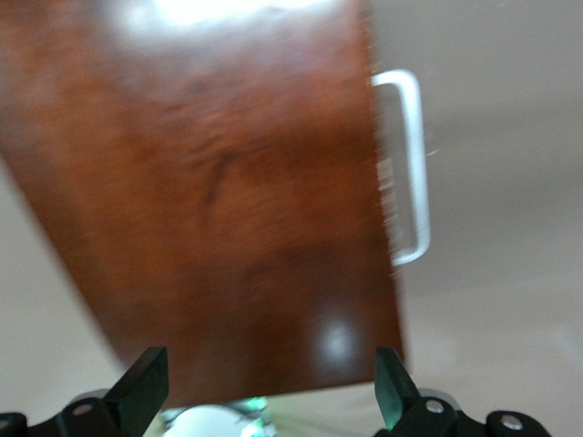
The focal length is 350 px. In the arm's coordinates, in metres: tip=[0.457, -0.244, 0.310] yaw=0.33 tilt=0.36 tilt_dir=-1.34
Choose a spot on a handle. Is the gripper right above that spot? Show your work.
Handle: pixel (404, 79)
Where the gripper would land: (284, 243)
Gap right in the image ~ 0.128 m
Gap up in the image ~ 0.097 m
Image right, in the arm's axes = (cos(yaw), sin(yaw)) = (cos(0.33), sin(0.33)) = (0.946, 0.324)
Image up, in the arm's axes = (-sin(yaw), cos(yaw)) = (-0.324, 0.946)
Move = gap right * image right + gap up * image up = 0.128 * (0.946, 0.324) + 0.097 * (-0.324, 0.946) = (0.090, 0.133) m
New position = tip + move = (0.457, -0.244) + (0.090, 0.133) = (0.547, -0.111) m
Distance to move = sqrt(0.090**2 + 0.133**2) = 0.161 m
Lined up (within 0.02 m)? 0.161 >= 0.02, so no
